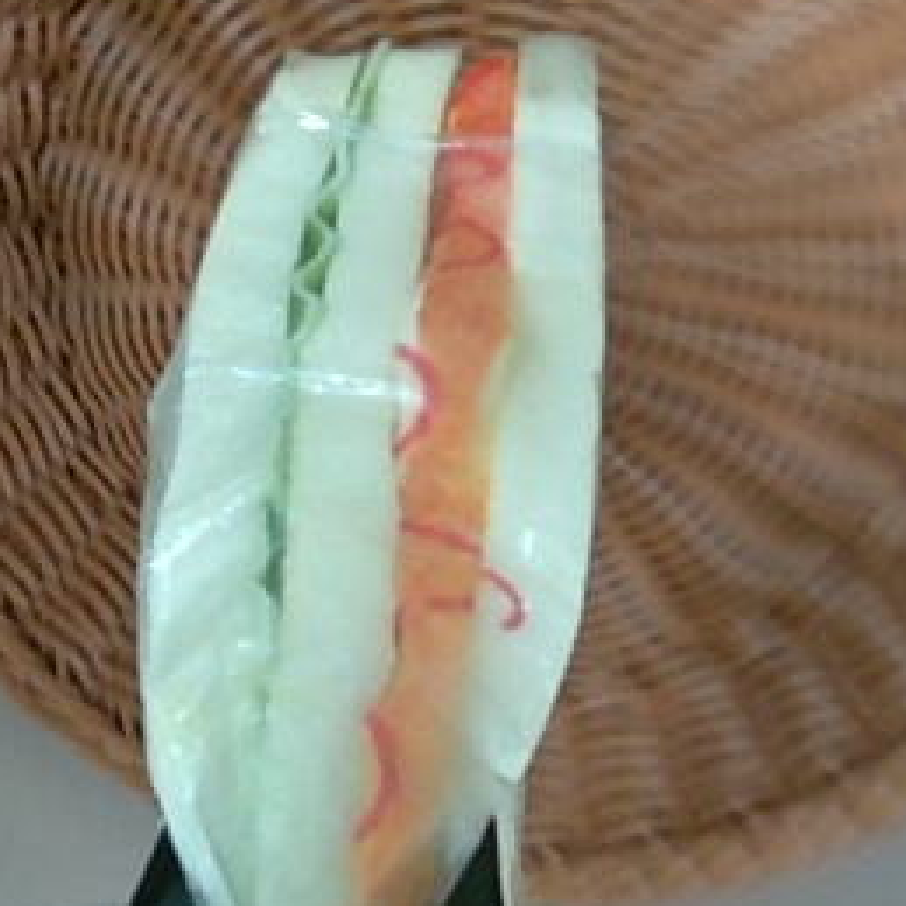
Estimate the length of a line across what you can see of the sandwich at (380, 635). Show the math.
True size: about 4.6 cm
Opposite edges: (140, 618), (573, 649)
Apparent size = sqrt((573 - 140)^2 + (649 - 618)^2) = 434 px
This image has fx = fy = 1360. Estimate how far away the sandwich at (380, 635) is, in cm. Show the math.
Depth = focal length * true size / apparent size = 1360 * 4.6 / 434 = 14.4 cm
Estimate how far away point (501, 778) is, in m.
0.138
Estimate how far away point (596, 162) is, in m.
0.166
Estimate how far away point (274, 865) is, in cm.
13.1
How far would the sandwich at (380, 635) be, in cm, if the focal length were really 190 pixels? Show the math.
Depth = focal length * true size / apparent size = 190 * 4.6 / 434 = 2.0 cm
